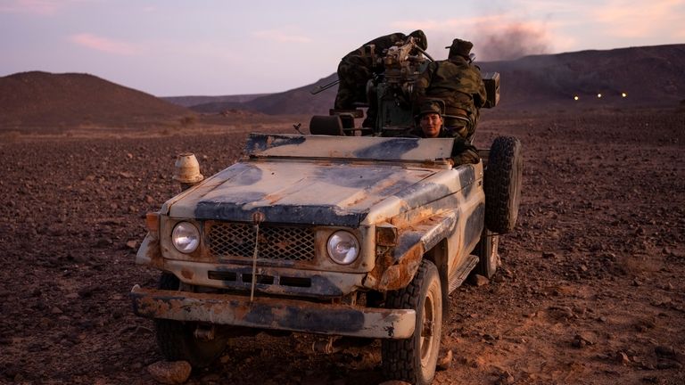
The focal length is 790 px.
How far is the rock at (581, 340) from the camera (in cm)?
569.9
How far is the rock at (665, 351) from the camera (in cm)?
548.0
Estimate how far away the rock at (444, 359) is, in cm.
527.0
